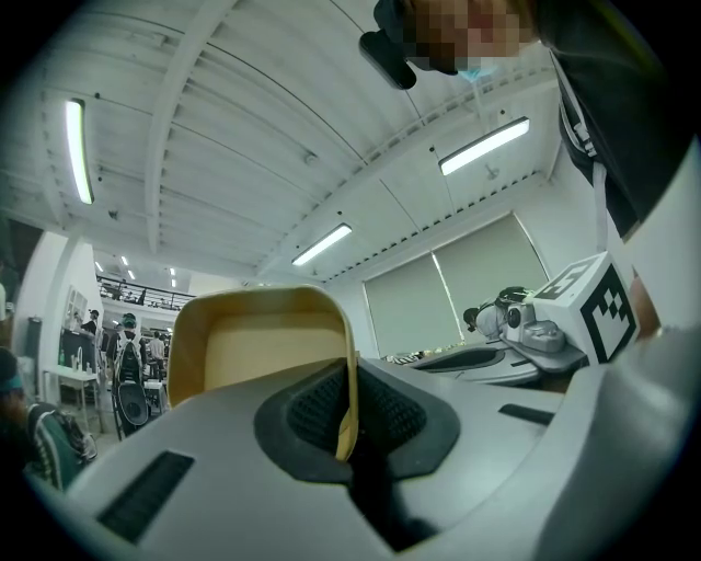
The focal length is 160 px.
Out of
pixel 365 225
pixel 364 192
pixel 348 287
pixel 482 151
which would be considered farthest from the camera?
pixel 348 287

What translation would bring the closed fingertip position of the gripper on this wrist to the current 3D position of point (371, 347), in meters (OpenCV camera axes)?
(0.537, 1.690, 3.763)

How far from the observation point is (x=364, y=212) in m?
2.559

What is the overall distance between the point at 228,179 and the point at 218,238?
1.211 metres

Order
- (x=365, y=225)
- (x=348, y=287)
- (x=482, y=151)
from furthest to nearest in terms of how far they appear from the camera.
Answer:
(x=348, y=287) → (x=365, y=225) → (x=482, y=151)

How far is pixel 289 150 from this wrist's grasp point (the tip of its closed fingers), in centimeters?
202.6

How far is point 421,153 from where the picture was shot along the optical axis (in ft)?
5.593

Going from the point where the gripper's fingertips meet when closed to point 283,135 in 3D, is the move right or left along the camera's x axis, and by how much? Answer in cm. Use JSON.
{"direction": "left", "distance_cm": 66.3}

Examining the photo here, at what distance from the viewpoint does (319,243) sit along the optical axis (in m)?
2.426

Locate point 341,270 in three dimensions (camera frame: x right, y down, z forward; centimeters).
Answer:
(-22.6, -18.9, 437.7)

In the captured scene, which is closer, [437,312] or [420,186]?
[420,186]

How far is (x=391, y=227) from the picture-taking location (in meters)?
3.076

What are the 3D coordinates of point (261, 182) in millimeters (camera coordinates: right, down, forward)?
(-1062, -1140, 1696)

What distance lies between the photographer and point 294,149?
1.443 metres

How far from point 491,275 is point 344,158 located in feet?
10.978

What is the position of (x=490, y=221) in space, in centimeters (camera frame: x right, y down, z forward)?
(285.4, -112.6, 268.5)

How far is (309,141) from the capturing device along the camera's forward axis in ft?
4.603

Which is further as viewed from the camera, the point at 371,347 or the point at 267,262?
the point at 371,347

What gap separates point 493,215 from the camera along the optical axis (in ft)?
8.555

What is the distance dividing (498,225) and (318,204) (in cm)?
355.5

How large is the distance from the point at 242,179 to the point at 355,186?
4.469ft

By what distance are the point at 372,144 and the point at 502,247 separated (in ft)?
10.262

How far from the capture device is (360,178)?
6.068ft

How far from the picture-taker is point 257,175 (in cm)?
160.3

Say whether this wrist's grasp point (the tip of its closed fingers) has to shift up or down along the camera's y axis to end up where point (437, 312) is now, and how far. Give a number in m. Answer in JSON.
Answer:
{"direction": "down", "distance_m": 0.708}

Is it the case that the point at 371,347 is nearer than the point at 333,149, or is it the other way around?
the point at 333,149

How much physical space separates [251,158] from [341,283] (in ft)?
11.955
